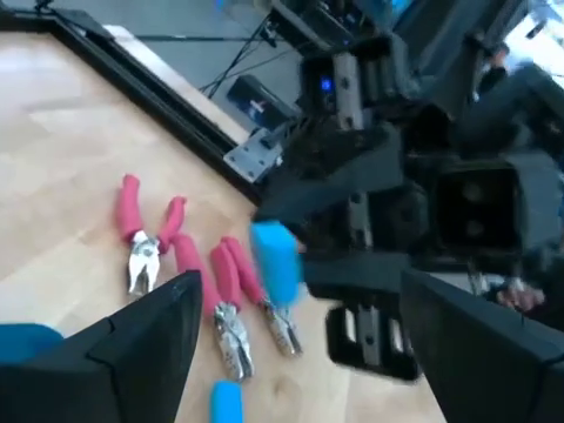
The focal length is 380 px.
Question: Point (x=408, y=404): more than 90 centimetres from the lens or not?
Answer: no

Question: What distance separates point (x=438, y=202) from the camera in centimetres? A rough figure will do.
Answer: Its depth is about 19 centimetres.

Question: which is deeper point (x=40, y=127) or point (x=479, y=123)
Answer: The farther one is point (x=40, y=127).

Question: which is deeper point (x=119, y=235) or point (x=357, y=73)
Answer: Point (x=119, y=235), by depth.

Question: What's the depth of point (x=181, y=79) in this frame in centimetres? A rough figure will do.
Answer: 64 centimetres from the camera.

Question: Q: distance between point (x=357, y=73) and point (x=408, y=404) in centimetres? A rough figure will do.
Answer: They're about 36 centimetres apart.

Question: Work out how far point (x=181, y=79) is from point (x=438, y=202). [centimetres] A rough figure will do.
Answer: That's roughly 56 centimetres.

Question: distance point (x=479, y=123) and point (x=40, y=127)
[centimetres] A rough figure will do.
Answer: Looks like 37 centimetres.

